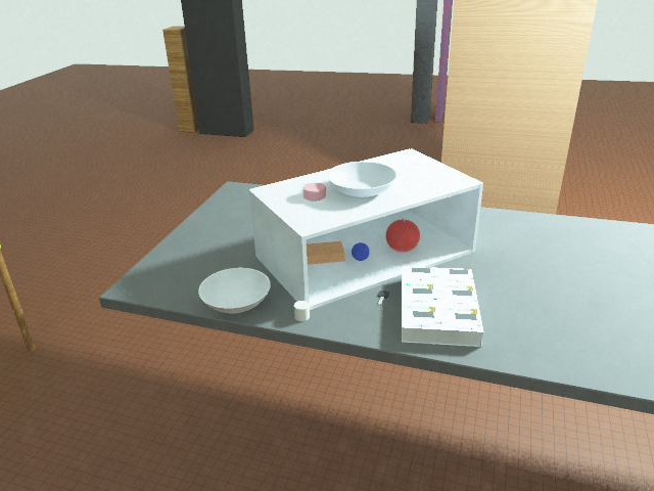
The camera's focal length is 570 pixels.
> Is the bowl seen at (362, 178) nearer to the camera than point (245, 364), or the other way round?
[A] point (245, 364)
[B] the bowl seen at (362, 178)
[B] the bowl seen at (362, 178)
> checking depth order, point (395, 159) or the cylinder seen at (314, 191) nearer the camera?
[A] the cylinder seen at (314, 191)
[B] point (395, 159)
[A] the cylinder seen at (314, 191)
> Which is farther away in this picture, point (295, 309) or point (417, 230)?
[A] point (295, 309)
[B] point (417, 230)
[B] point (417, 230)
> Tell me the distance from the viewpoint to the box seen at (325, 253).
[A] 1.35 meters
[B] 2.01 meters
[A] 1.35 meters
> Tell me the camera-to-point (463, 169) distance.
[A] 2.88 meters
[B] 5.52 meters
[A] 2.88 meters
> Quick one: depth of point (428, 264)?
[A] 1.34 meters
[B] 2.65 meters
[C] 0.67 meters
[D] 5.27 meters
[A] 1.34 meters
